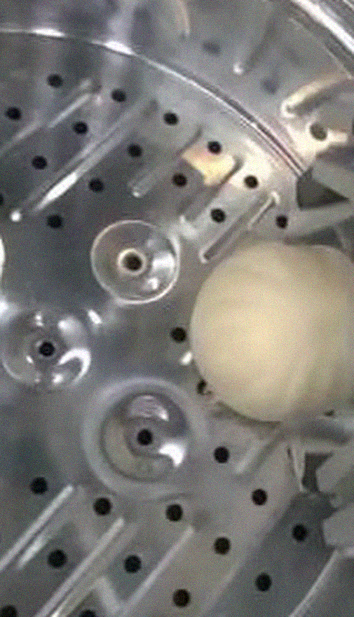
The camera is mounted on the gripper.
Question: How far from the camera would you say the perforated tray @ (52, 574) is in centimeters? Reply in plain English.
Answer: By my estimate, the perforated tray @ (52, 574) is 20.4 centimeters from the camera.

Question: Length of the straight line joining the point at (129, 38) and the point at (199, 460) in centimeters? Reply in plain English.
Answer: The vector from the point at (129, 38) to the point at (199, 460) has a length of 18.5 centimeters.

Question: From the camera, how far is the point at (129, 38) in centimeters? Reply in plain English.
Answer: From where the picture was taken, the point at (129, 38) is about 26.3 centimeters away.

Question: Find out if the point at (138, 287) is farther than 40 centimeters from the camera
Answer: no

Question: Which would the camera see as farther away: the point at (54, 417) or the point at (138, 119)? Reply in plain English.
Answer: Of the point at (54, 417) and the point at (138, 119), the camera is farther from the point at (138, 119).

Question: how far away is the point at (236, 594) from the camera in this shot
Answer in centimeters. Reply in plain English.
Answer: The point at (236, 594) lies at roughly 21.5 centimeters from the camera.

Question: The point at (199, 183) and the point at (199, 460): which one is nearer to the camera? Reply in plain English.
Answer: The point at (199, 183) and the point at (199, 460) differ in depth, and the closer of them is the point at (199, 460).

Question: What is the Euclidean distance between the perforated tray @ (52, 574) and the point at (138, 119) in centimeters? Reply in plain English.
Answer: A string stretched from the perforated tray @ (52, 574) to the point at (138, 119) would measure 19.4 centimeters.

